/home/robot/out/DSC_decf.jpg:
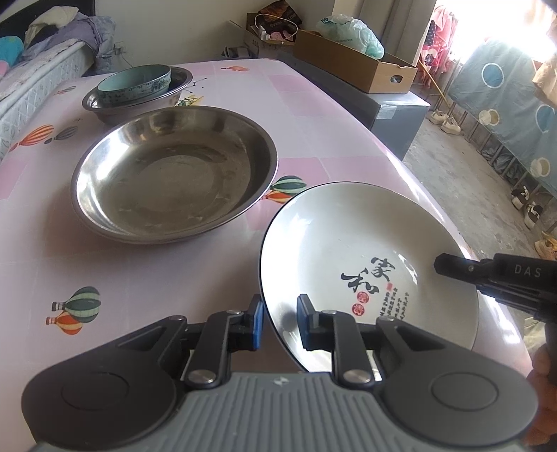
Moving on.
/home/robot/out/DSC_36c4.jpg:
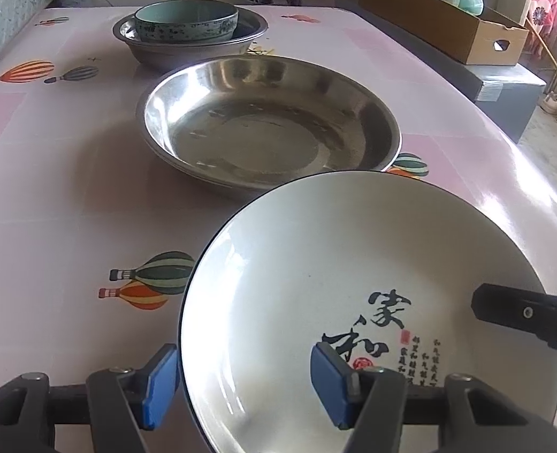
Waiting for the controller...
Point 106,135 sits 0.307 m from the camera.
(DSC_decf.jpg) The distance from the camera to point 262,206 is 0.244 m.
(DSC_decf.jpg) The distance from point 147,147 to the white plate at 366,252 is 0.249 m.
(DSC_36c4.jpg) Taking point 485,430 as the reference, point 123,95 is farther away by 0.291 m.
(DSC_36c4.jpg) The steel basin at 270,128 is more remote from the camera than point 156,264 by 0.105 m.
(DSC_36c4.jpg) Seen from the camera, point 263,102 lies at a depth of 0.350 m.
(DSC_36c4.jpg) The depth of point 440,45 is 0.826 m.
